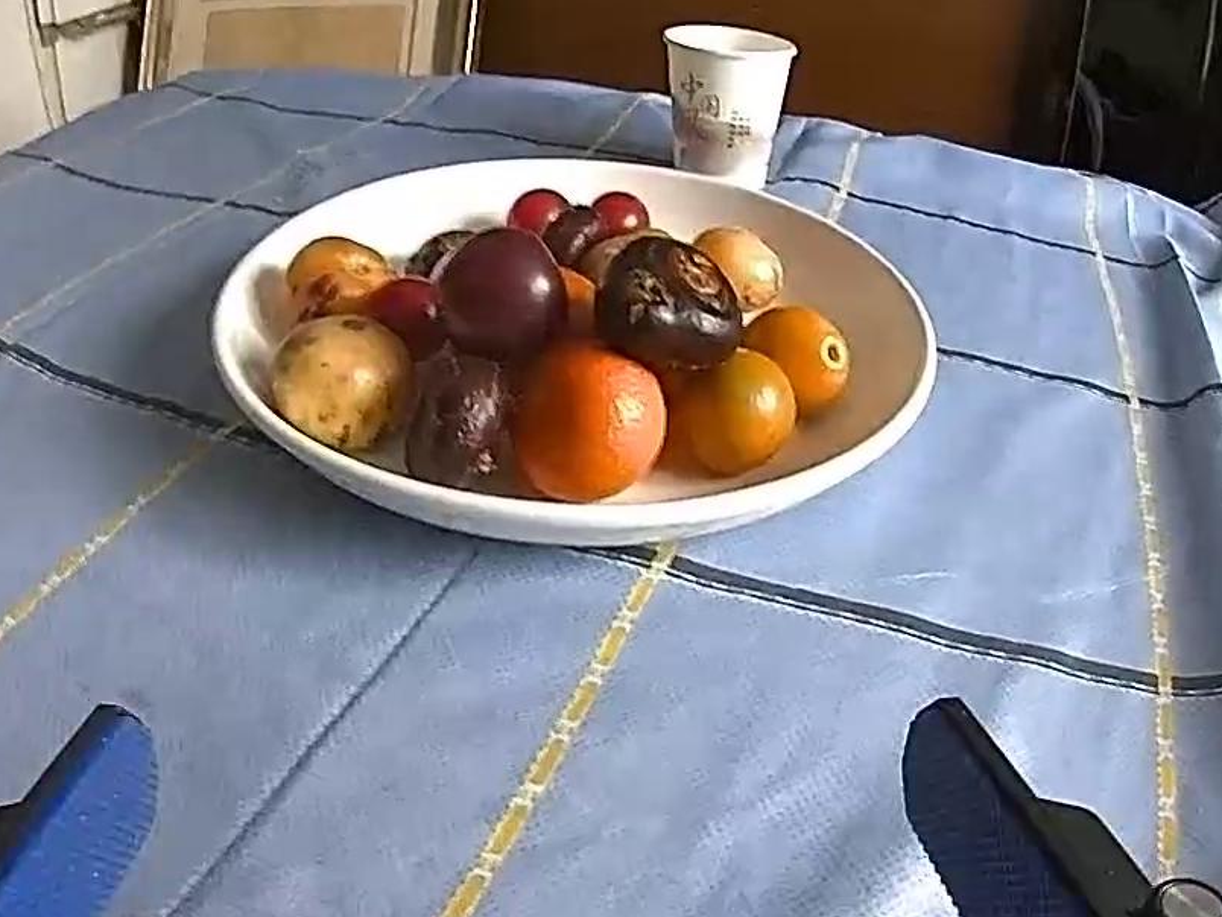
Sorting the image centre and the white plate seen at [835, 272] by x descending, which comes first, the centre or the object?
the object
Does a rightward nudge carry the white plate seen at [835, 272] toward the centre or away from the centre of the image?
away from the centre
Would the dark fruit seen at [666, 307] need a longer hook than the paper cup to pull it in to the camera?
no
